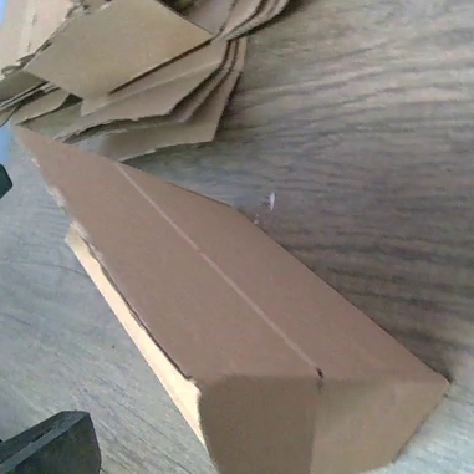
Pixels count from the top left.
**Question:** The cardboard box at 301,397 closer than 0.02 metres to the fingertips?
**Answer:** no

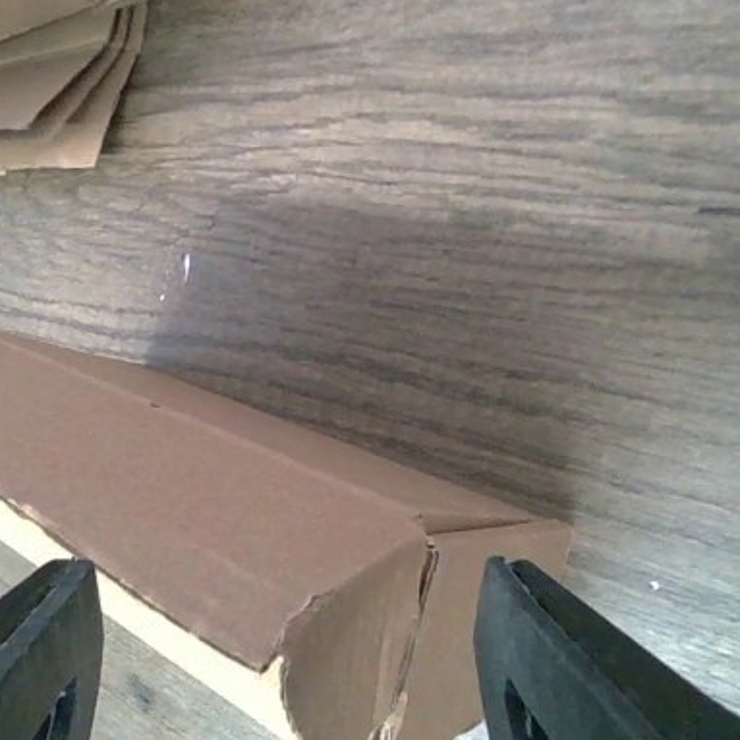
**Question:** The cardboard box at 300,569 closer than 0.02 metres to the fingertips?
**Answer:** no

